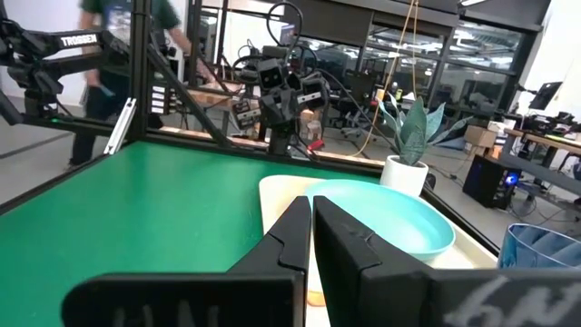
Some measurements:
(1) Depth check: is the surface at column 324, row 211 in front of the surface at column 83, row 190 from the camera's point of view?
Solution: yes
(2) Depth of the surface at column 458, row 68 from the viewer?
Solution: 4.079 m
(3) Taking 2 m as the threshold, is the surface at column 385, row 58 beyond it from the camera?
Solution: yes
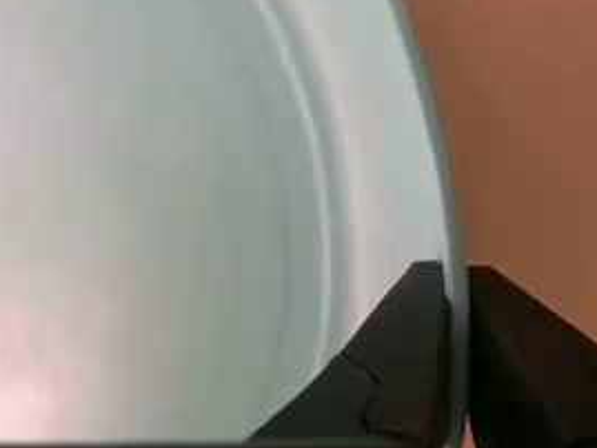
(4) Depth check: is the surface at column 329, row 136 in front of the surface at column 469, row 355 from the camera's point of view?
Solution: no
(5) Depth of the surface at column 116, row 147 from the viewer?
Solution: 0.150 m
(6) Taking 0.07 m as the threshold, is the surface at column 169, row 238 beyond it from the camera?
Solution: yes
